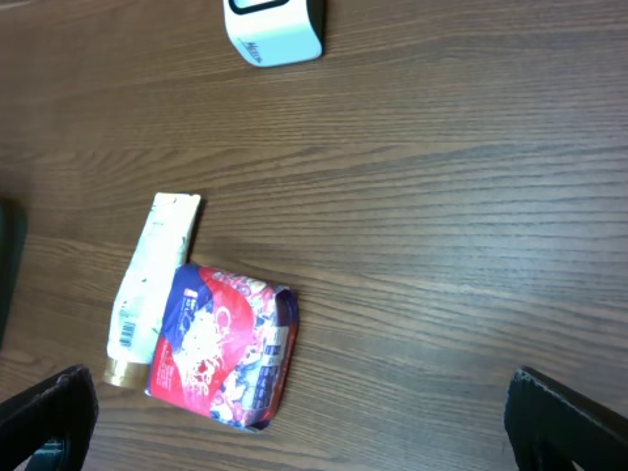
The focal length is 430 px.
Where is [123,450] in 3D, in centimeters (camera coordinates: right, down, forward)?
(-21.8, 24.6, 47.5)

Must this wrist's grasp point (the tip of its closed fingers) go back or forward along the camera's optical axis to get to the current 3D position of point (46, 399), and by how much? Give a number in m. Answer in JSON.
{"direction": "back", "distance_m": 0.019}

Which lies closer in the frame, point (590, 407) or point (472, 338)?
point (590, 407)

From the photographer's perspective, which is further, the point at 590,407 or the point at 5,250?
the point at 5,250

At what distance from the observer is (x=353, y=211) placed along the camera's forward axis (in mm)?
401

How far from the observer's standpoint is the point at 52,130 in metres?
0.60

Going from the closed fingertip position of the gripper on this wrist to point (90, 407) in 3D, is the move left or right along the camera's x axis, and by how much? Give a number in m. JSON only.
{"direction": "left", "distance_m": 0.046}

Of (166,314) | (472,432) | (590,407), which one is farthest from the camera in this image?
(166,314)

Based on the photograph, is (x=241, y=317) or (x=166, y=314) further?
(x=166, y=314)

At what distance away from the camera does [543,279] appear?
33.2 cm

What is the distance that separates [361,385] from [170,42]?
46.5 cm

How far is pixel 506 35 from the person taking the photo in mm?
366

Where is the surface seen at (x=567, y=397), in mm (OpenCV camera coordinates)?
(46, 29, 78)

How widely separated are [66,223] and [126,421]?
27.6cm

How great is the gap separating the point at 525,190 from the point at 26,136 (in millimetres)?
683

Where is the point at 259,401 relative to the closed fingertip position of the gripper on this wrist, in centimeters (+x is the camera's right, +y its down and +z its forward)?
(-4.2, 10.4, 25.9)

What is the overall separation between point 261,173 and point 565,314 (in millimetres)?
302

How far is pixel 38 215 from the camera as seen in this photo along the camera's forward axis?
1.943ft

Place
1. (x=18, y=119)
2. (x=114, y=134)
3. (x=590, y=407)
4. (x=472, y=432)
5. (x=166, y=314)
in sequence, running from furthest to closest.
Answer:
(x=18, y=119) > (x=114, y=134) > (x=166, y=314) > (x=472, y=432) > (x=590, y=407)

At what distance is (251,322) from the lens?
1.188ft

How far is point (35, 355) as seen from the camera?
1.824 ft

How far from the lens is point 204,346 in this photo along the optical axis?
14.83 inches

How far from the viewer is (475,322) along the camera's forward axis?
347mm

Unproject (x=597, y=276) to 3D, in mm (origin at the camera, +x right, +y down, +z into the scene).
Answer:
(209, 30, 319)

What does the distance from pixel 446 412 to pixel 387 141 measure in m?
0.24

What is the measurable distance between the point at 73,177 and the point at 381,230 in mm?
440

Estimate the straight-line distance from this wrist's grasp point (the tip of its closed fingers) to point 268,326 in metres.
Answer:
0.27
